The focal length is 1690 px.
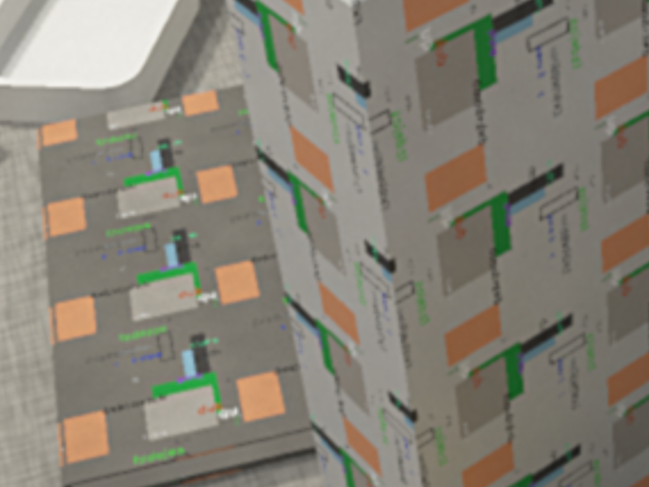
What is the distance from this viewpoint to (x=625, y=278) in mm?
459

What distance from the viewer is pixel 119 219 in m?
0.650

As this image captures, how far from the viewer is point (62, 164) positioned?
2.233 ft

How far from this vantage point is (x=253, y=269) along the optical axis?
618 mm

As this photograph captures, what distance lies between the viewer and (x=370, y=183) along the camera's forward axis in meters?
0.389

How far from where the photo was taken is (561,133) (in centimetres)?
41.3

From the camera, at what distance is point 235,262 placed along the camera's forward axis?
2.041 feet
